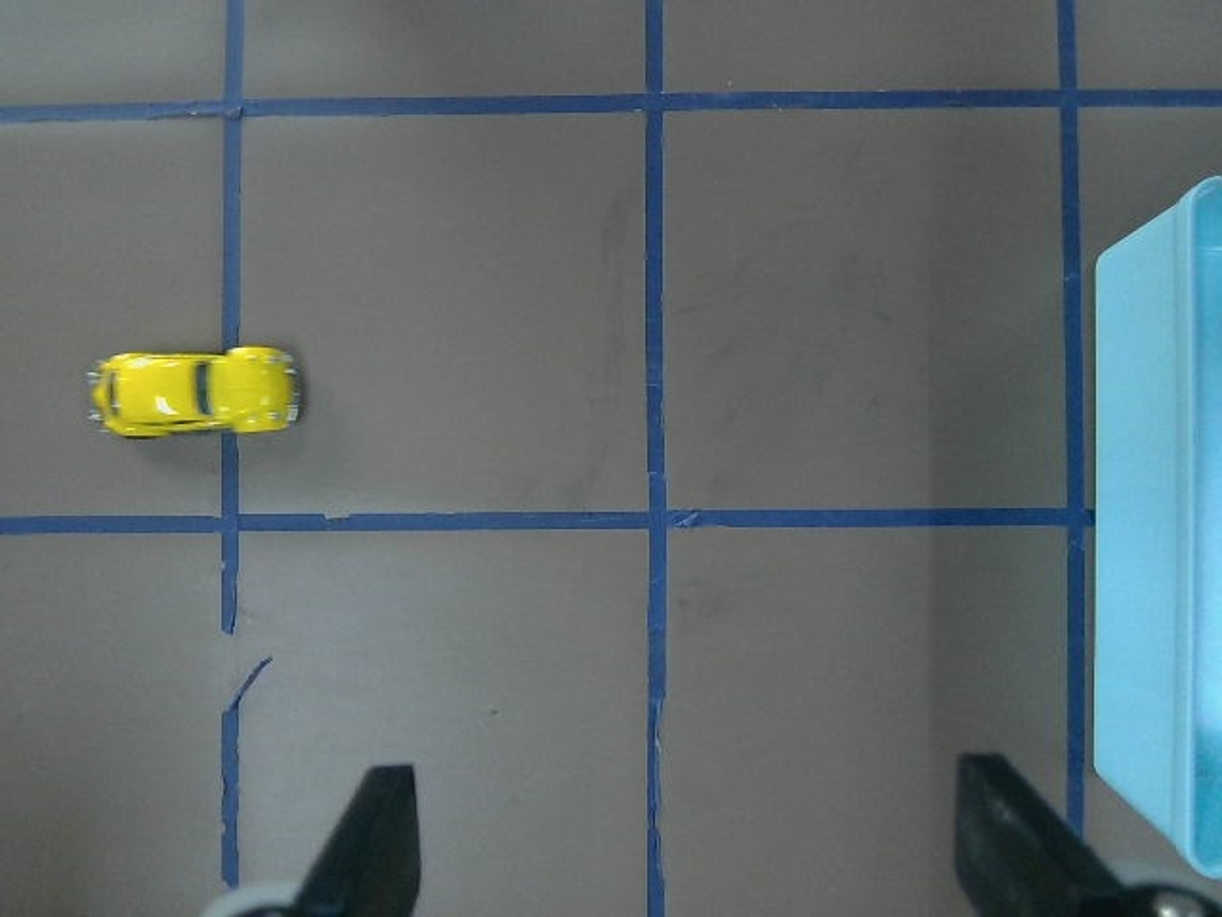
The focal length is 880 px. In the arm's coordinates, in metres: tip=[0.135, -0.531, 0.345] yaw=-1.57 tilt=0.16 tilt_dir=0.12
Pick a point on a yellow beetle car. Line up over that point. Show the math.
Yellow beetle car: pixel (243, 390)
Where the gripper would land: (651, 598)
Error right in the image ≈ -0.223 m
Error up in the image ≈ 0.119 m
Image right, in the arm's axes = (cos(yaw), sin(yaw)) = (cos(-1.57), sin(-1.57)) = (0.001, -1.000)
Image up, in the arm's axes = (-sin(yaw), cos(yaw)) = (1.000, 0.001)
Move = error right · image right + error up · image up = -0.223 · (0.001, -1.000) + 0.119 · (1.000, 0.001) = (0.119, 0.223) m
New position = tip + move = (0.135, -0.531) + (0.119, 0.223) = (0.254, -0.308) m
Distance to move = √(0.119² + 0.223²) = 0.253 m
Lined up before moving (within 0.02 m)? 0.253 ≥ 0.02, so no
